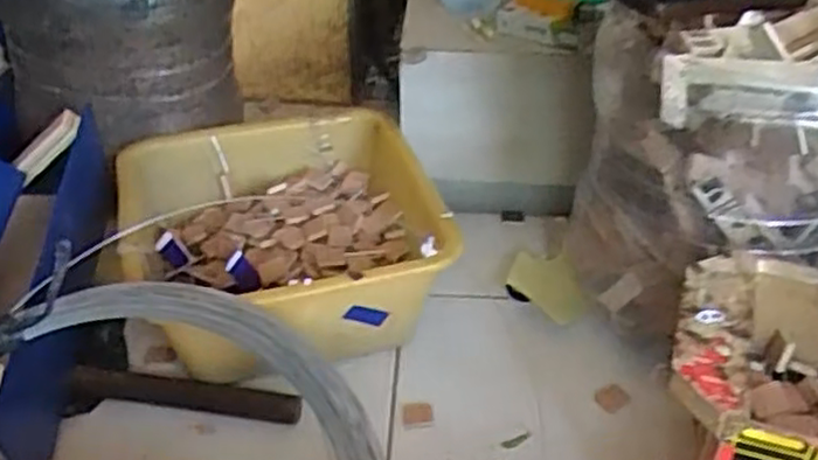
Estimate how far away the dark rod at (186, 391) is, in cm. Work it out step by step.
Endpoints: (69, 381), (301, 409)
True span ≈ 19.8 cm
Apparent span = √((301 - 69)² + (409 - 381)²) = 234 px
Focal length ≈ 820 px
Depth = focal length × true span / apparent span = 820 × 19.8 / 234 = 69.4 cm
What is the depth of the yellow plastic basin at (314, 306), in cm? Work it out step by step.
Endpoints: (116, 248), (461, 248)
True span ≈ 31.7 cm
Apparent span = 461 - 116 = 345 px
Depth = focal length × true span / apparent span = 820 × 31.7 / 345 = 75.3 cm
